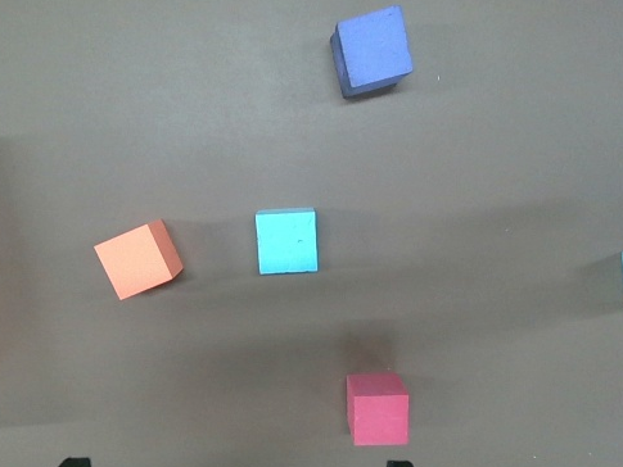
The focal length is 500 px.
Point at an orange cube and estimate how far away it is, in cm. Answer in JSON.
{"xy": [141, 259], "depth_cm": 49.5}
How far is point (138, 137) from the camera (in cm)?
52.8
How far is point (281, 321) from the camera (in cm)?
57.3
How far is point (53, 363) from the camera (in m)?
0.589
